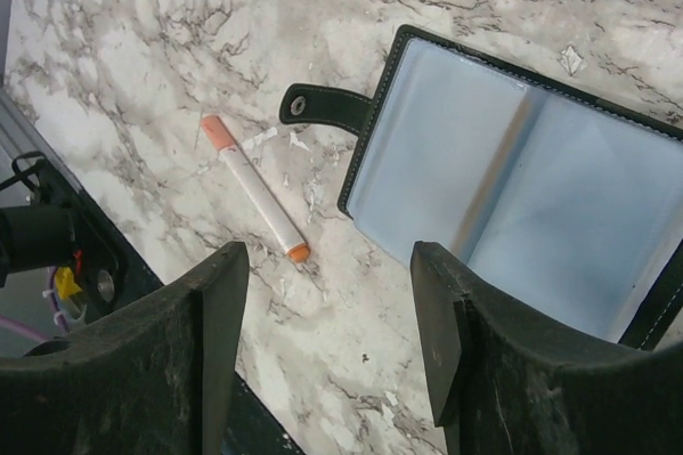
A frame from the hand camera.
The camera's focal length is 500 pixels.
How far is the small black bifold card holder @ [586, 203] from my fingertips in centimeters?
Around 10.1 centimeters.
